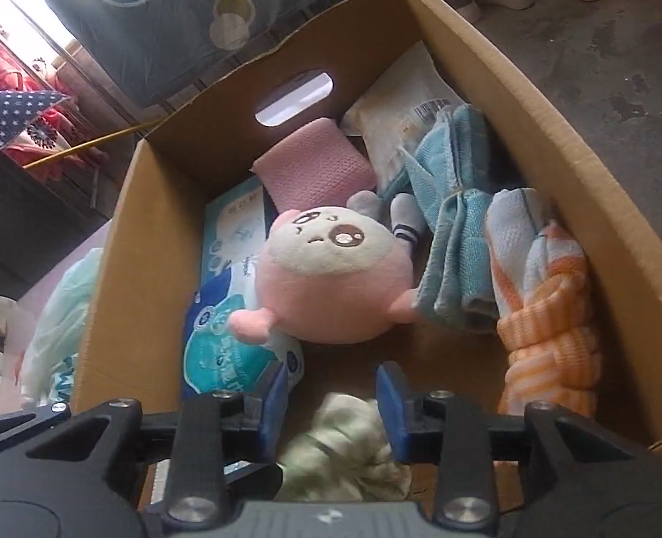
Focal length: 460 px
farther object (the twisted orange-and-white striped towel @ [548, 332] | the surface at [78, 136]):
The surface at [78, 136].
the surface at [637, 370]/the surface at [183, 329] closer to camera:
The surface at [637, 370].
Euclidean the surface at [567, 216]–the twisted orange-and-white striped towel @ [548, 332]:
4.6 cm.
foreground pick, the surface at [256, 235] vs the surface at [488, 138]:
The surface at [488, 138].
